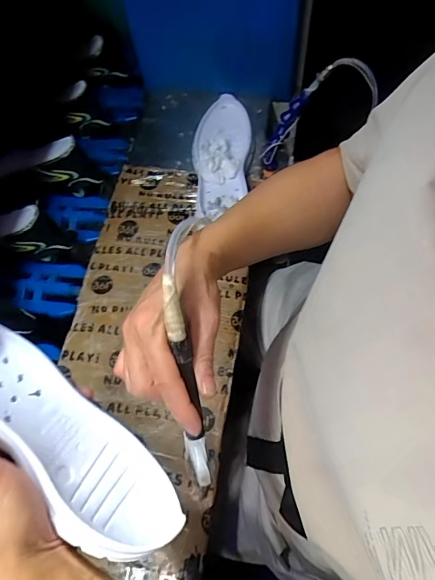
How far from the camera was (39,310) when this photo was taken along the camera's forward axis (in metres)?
0.68

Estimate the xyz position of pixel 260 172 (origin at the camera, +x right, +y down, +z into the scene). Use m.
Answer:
(0.074, -0.202, 0.731)

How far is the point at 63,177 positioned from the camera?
2.418 ft

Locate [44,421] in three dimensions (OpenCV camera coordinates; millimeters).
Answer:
(-140, 107, 345)

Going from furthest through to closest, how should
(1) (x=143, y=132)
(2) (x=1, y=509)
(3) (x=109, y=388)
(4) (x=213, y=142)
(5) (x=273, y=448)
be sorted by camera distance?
1. (1) (x=143, y=132)
2. (4) (x=213, y=142)
3. (3) (x=109, y=388)
4. (5) (x=273, y=448)
5. (2) (x=1, y=509)

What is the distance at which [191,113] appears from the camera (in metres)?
0.78

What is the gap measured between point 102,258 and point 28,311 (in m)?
0.14

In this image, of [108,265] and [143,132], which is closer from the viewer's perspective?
[108,265]

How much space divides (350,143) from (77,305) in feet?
1.44

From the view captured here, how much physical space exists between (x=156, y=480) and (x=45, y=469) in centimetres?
8.7

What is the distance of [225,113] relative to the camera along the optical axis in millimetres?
753

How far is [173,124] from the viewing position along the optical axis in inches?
30.54

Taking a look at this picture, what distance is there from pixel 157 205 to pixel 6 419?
45.5 cm

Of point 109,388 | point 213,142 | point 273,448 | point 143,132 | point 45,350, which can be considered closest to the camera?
point 273,448

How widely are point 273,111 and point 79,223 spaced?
0.41 m

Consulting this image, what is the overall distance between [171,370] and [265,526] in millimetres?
336

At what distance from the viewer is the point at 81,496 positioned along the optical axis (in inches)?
12.90

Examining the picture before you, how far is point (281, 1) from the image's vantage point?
601mm

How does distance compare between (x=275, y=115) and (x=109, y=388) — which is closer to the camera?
(x=109, y=388)

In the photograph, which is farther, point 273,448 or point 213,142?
point 213,142

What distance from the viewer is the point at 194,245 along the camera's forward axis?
1.215 ft

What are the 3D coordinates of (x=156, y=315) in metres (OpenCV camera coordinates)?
(-0.046, 0.019, 0.319)

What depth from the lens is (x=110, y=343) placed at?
1.986ft
